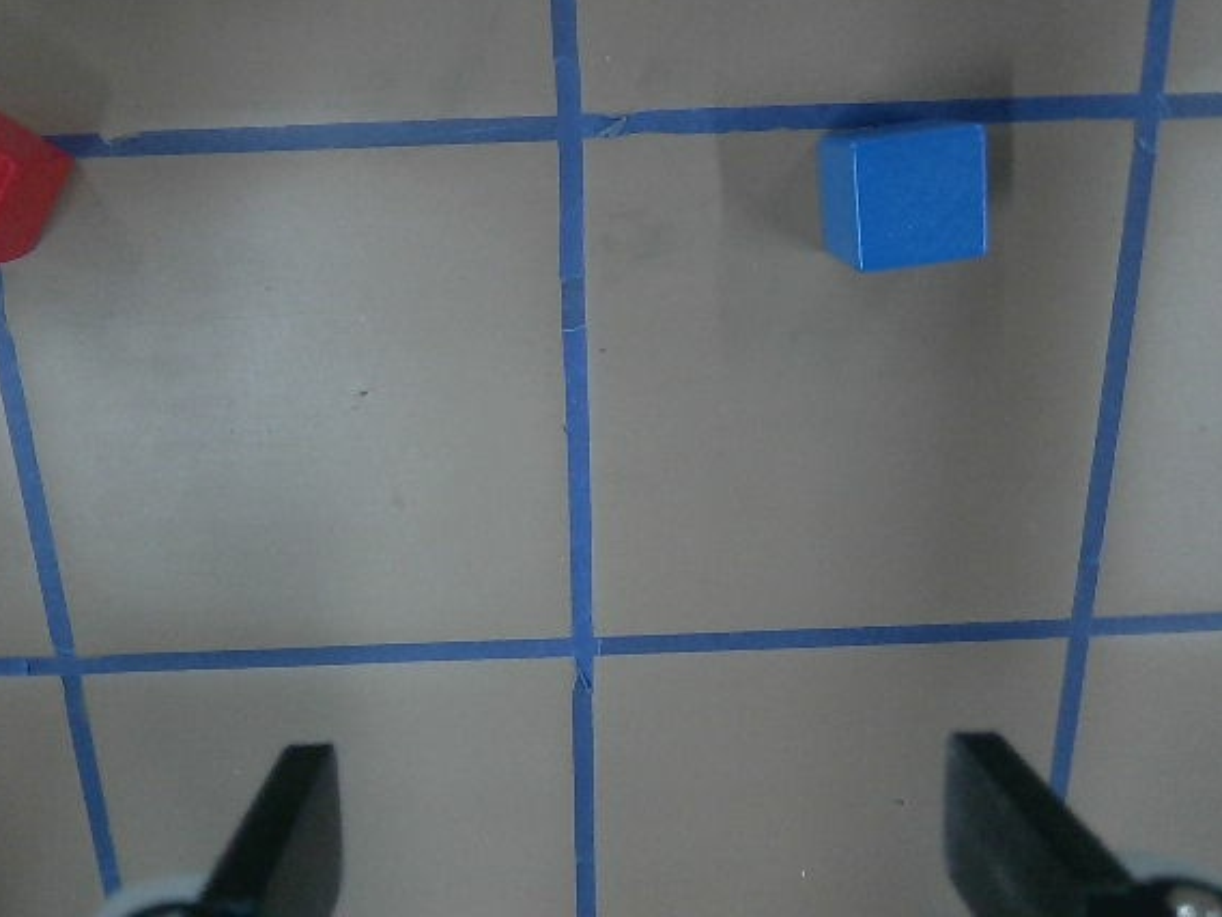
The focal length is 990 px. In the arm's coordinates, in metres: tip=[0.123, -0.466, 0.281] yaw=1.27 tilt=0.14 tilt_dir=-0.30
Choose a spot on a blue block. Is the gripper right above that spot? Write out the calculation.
Blue block: pixel (904, 190)
Spot straight below the gripper: (590, 384)
Gap right in the picture ≈ 0.115 m
Gap up in the picture ≈ 0.084 m
Picture right, in the arm's axes = (cos(yaw), sin(yaw)) = (cos(1.27), sin(1.27)) = (0.296, 0.955)
Picture up, in the arm's axes = (-sin(yaw), cos(yaw)) = (-0.955, 0.296)
Move = gap right * picture right + gap up * picture up = 0.115 * (0.296, 0.955) + 0.084 * (-0.955, 0.296) = (-0.046, 0.135) m
Goal = tip + move = (0.123, -0.466) + (-0.046, 0.135) = (0.077, -0.331) m
Distance to move = sqrt((-0.046)^2 + 0.135^2) = 0.143 m
Lined up (within 0.02 m)? 0.143 >= 0.02, so no
